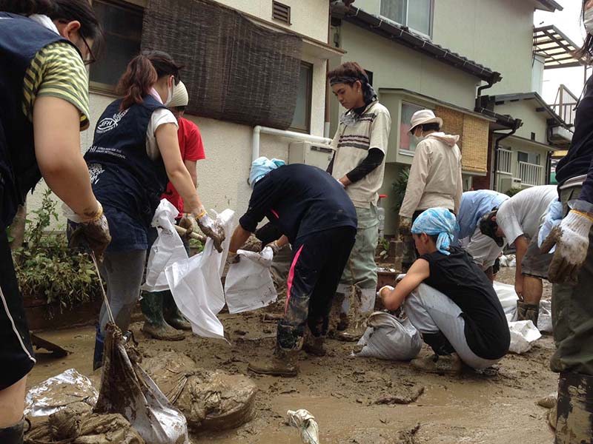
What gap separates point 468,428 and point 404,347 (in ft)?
3.35

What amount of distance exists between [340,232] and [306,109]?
4.81 meters

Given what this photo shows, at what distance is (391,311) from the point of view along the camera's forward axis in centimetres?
378

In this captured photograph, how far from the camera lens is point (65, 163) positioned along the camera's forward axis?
129cm

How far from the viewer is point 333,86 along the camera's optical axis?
4.29 meters

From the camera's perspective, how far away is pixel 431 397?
2.89m

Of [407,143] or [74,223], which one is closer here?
[74,223]

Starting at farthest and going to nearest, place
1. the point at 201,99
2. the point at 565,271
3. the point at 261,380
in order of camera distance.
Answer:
the point at 201,99 > the point at 261,380 > the point at 565,271

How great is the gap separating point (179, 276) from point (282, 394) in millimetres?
895

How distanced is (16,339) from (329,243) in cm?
212

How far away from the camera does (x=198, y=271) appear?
9.88 ft

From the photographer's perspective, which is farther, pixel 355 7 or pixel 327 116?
pixel 355 7

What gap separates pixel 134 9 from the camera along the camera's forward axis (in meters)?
5.55

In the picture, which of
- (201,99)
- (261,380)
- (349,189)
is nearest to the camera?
(261,380)

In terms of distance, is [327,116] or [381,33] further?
[381,33]

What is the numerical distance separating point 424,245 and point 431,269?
227mm

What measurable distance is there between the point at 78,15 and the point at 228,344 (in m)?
2.56

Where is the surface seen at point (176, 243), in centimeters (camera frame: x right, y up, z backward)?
(-79, -14, -335)

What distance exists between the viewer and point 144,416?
72.5 inches

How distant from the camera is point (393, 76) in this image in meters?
11.1

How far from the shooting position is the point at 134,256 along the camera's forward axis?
8.68ft

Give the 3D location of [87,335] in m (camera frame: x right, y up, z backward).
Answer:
(-1.56, -0.85, -3.79)

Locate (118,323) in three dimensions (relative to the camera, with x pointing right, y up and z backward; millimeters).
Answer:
(-948, -538, -2701)
